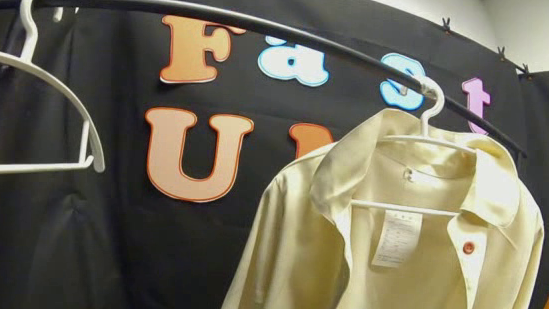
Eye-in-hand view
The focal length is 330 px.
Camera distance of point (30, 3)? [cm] Around 17.5 cm.
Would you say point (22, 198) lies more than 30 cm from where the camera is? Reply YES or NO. YES
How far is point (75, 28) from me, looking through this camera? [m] 0.967 m.
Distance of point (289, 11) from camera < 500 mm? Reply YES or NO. NO
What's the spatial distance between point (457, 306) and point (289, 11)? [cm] Roughly 117.1 cm in a straight line.
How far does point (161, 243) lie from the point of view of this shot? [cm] Somewhere near 101.2 cm.
